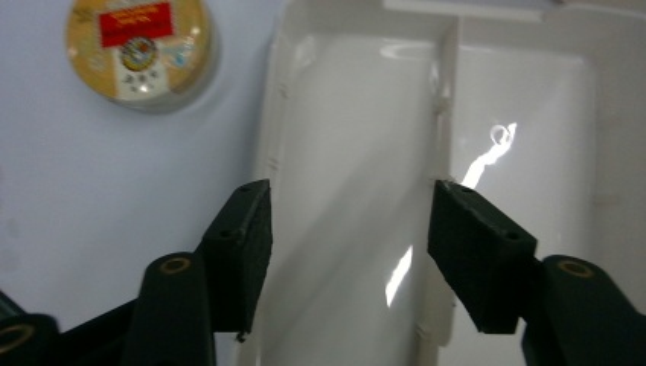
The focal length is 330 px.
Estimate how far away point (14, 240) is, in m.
0.177
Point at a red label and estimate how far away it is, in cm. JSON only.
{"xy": [143, 20], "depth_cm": 15.6}
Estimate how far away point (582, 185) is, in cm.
16.9
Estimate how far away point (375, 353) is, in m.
0.168
